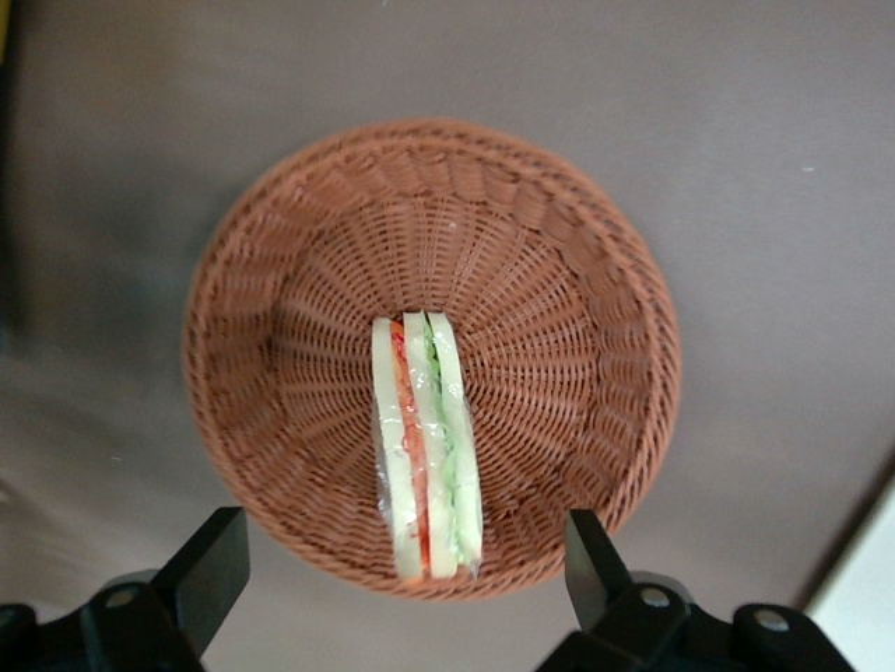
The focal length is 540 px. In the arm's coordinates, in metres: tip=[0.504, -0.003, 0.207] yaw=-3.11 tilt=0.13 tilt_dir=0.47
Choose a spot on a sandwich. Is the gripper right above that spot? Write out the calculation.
Sandwich: pixel (427, 448)
Going straight down, the gripper lands at: (459, 378)
Gap right in the picture ≈ -0.015 m
Gap up in the picture ≈ -0.032 m
Picture right, in the arm's axes = (cos(yaw), sin(yaw)) = (cos(-3.11), sin(-3.11)) = (-1.000, -0.032)
Picture up, in the arm's axes = (-sin(yaw), cos(yaw)) = (0.032, -1.000)
Move = gap right × picture right + gap up × picture up = -0.015 × (-1.000, -0.032) + (-0.032) × (0.032, -1.000) = (0.014, 0.032) m
Goal = tip + move = (0.504, -0.003) + (0.014, 0.032) = (0.518, 0.029) m
Length of the move = √(0.014² + 0.032²) = 0.035 m
Lined up (within 0.02 m)? 0.035 ≥ 0.02, so no
